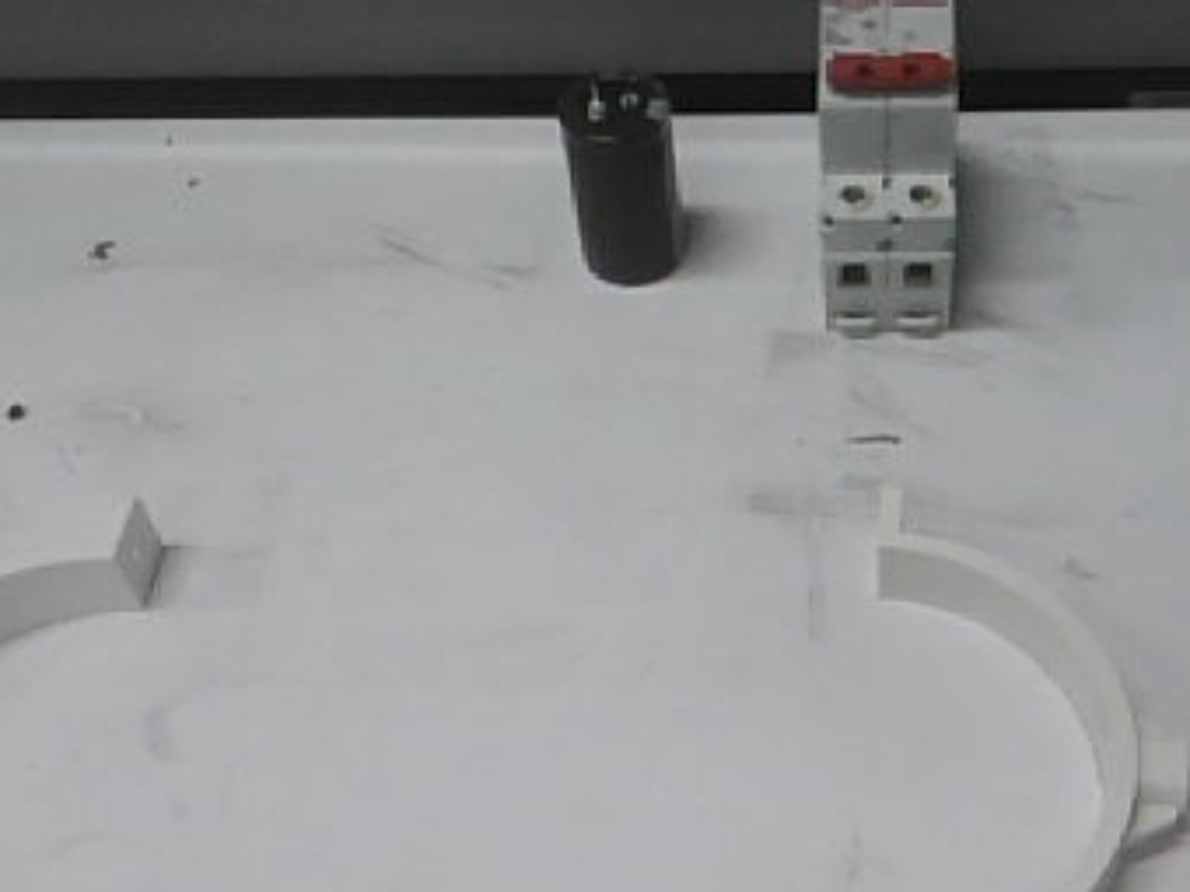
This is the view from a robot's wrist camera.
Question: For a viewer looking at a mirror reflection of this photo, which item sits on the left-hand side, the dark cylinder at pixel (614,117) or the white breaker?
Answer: The white breaker

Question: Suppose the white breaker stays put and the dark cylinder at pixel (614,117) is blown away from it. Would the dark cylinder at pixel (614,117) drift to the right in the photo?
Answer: No

